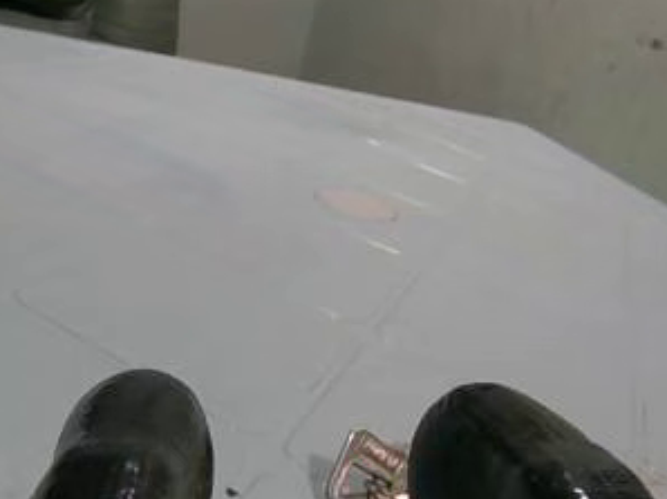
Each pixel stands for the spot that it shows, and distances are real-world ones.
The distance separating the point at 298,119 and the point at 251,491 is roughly 54cm.
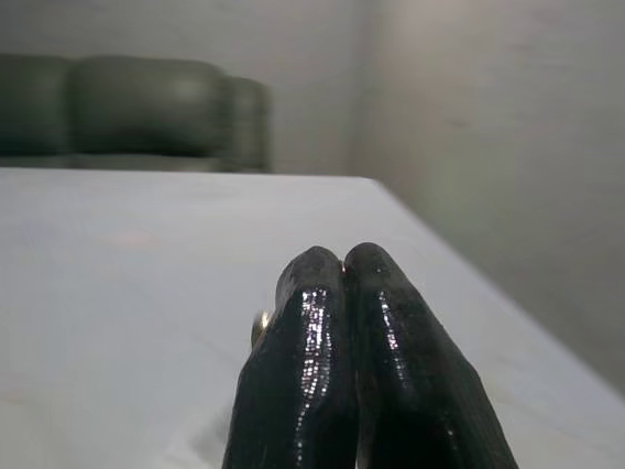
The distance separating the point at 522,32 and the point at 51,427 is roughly 90cm.
